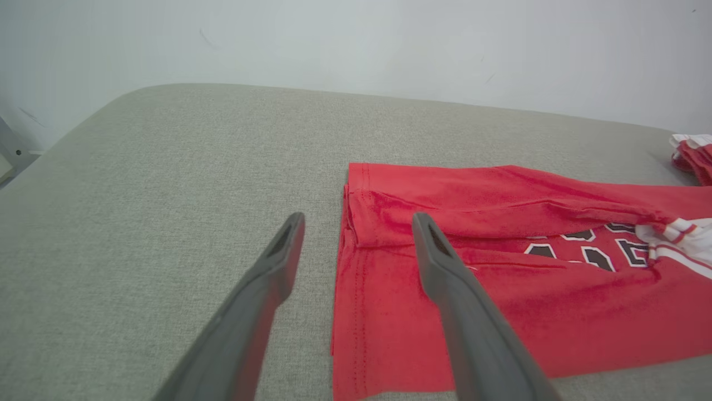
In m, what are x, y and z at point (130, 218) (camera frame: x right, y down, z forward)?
(-0.167, 0.019, 0.197)

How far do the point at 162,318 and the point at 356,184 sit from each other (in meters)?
0.15

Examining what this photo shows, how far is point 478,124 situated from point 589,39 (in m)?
0.42

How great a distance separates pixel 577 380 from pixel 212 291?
0.23 metres

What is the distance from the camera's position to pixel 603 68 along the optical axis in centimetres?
56.5

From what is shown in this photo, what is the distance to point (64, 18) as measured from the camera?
17.74 inches

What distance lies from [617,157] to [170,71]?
0.76m

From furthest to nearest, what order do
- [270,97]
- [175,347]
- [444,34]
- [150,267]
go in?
[444,34], [270,97], [150,267], [175,347]

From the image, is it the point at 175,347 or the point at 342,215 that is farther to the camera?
the point at 342,215

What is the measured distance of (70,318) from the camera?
147 mm

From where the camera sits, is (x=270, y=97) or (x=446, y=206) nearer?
(x=446, y=206)

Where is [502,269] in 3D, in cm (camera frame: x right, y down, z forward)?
(10.3, 5.4, 18.6)

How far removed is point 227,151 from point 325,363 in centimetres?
20.5

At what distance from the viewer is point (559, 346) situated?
161 millimetres

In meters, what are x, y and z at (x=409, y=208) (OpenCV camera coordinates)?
(0.039, 0.012, 0.195)

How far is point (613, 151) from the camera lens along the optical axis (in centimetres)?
35.0

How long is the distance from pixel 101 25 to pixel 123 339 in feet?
1.98

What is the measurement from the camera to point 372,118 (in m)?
0.34

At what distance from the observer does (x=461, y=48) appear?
529mm

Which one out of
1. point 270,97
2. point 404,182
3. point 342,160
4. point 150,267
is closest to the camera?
point 150,267

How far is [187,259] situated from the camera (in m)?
0.18

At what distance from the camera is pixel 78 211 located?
0.656ft

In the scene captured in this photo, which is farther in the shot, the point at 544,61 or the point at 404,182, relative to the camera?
the point at 544,61
